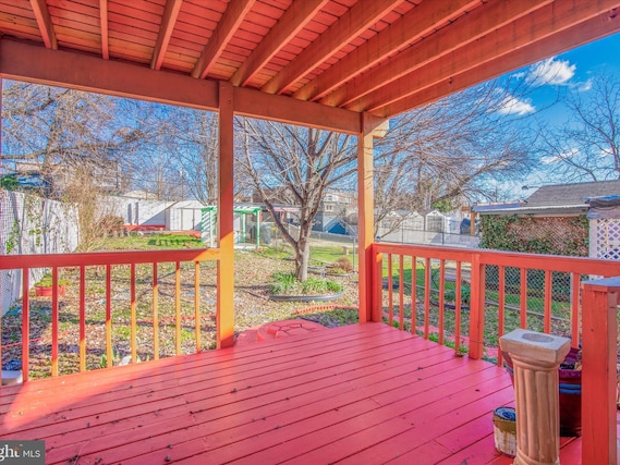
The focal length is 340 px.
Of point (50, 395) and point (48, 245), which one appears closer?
point (50, 395)

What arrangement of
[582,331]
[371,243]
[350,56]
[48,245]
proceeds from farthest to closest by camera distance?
[48,245]
[371,243]
[350,56]
[582,331]

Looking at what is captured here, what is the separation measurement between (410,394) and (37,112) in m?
7.67

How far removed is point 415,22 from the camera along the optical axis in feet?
7.27

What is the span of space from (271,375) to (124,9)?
268cm

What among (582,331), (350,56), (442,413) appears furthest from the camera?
(350,56)

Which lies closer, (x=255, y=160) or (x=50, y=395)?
(x=50, y=395)

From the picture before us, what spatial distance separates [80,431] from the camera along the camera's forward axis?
6.14 ft

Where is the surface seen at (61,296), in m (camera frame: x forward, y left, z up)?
(6.26, 4.49, -1.16)

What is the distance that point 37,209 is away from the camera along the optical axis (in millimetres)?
6070

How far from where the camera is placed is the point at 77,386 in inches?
94.5

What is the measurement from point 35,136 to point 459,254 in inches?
295

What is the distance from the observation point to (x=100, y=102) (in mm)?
6534

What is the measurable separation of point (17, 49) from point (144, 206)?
6624mm

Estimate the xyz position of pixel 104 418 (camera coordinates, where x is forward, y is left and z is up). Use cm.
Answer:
(200, 119, -108)

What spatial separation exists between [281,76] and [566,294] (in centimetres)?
709

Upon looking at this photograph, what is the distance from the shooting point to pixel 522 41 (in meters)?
2.25

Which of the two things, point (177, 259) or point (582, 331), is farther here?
point (177, 259)

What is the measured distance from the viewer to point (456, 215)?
833 centimetres

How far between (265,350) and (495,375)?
186 cm

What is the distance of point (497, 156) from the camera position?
213 inches

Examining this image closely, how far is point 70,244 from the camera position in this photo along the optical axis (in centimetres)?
730

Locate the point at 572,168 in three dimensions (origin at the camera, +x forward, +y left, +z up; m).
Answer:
(7.00, -5.52, 1.35)
